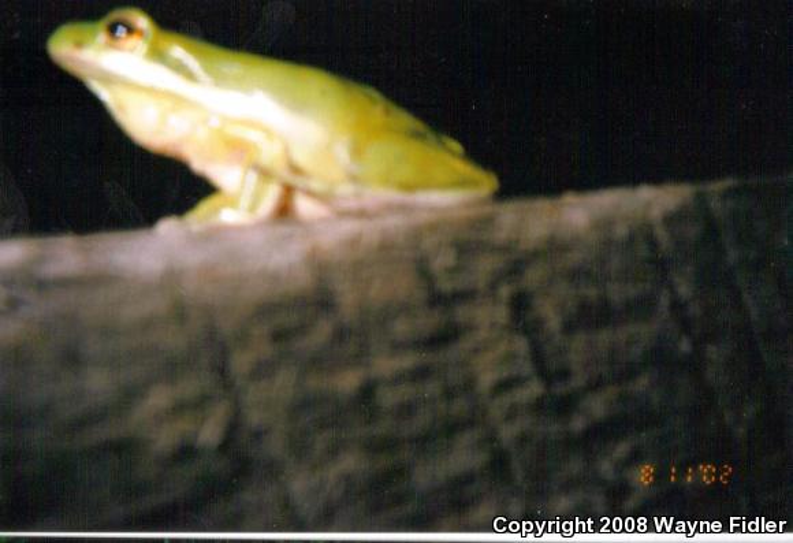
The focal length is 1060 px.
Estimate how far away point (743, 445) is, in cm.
11.5
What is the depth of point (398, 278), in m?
0.101
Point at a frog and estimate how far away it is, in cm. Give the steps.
Location: (264, 126)
Endpoints: (47, 48), (481, 200)
Size in the image = √((481 - 47)² + (200 - 48)²) = 460 px
Actual size ≈ 5.0 cm
Depth = focal length · actual size / size in the image = 1060 · 5.0 / 460 = 11.5 cm
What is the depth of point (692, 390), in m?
0.112
